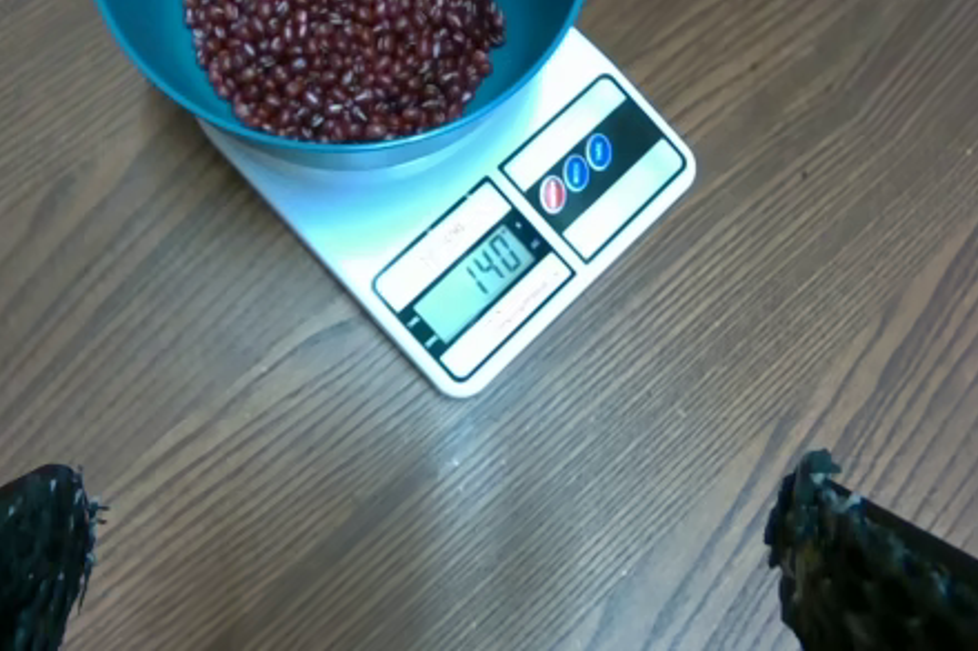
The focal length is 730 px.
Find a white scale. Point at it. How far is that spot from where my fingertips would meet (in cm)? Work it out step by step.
Where the fingertips would meet: at (436, 509), depth: about 9.5 cm
White scale: at (467, 238), depth: about 29.7 cm
Forward = object depth - fingertip depth = 29.7 - 9.5 = 20.2 cm
Right of the fingertips: about 1.1 cm
Down from the fingertips: about -4.0 cm
Straight-line distance = sqrt(forward^2 + right^2 + down^2) = sqrt(20.2^2 + 1.1^2 + (-4.0)^2) = 20.6 cm
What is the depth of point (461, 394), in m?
0.287
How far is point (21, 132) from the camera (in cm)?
31.5
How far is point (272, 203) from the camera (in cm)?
29.3
